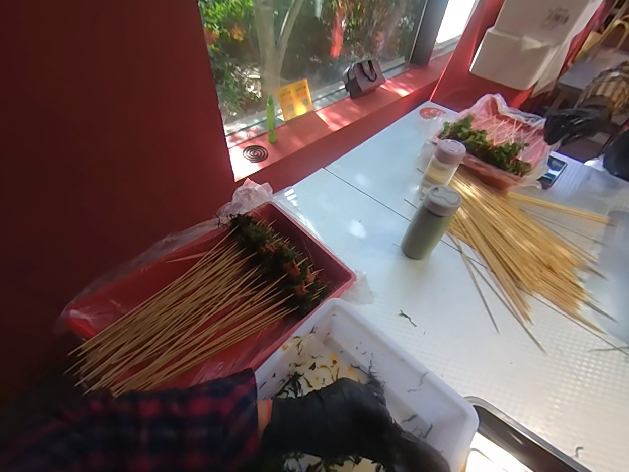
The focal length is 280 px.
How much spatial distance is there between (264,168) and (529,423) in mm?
1093

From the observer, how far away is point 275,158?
123.1cm

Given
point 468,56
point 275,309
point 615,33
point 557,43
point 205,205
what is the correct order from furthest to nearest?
point 615,33 > point 468,56 > point 557,43 > point 205,205 > point 275,309

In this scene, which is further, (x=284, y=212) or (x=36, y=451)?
(x=284, y=212)

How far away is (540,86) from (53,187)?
2.021m

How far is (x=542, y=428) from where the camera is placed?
1.386ft

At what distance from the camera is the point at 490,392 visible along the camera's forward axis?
45.3 centimetres

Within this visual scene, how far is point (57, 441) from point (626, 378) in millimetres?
778

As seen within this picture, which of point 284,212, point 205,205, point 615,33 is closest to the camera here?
point 284,212

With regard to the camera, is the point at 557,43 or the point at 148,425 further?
the point at 557,43

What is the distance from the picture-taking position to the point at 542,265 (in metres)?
0.592

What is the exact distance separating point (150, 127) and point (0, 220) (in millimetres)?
249

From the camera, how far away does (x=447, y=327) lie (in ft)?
1.699

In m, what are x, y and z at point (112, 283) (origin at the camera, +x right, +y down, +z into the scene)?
(-0.329, 0.077, 0.463)

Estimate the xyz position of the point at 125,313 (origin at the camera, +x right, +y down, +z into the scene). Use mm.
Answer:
(-307, 126, 462)

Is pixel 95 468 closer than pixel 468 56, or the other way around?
pixel 95 468

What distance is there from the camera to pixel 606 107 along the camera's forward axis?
0.653 m

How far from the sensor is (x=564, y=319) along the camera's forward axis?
1.764 feet

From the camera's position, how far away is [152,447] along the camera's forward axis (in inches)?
9.98

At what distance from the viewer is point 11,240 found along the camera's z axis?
1.237 ft

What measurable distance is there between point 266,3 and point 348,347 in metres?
2.392

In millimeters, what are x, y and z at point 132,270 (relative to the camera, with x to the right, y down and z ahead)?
(-307, 58, 479)

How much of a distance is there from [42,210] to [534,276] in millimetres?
839
